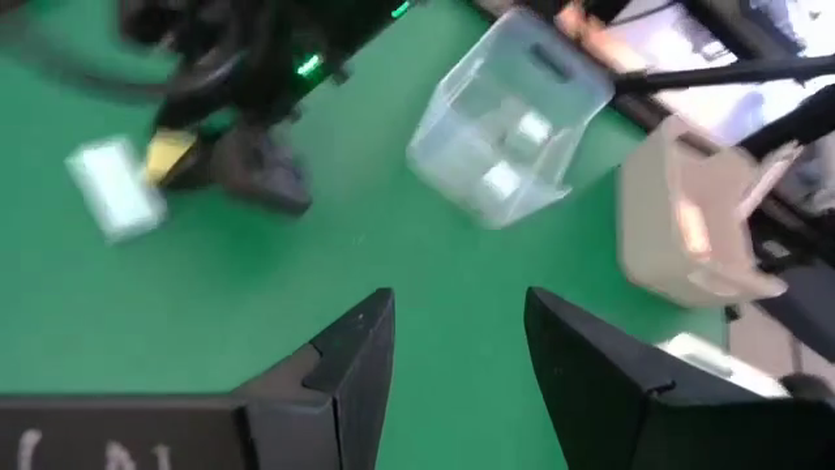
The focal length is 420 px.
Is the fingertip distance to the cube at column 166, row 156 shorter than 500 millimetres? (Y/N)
Y

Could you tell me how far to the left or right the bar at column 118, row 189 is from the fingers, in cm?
20.0 centimetres left

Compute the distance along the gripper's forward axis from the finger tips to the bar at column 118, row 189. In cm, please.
about 15.9 centimetres

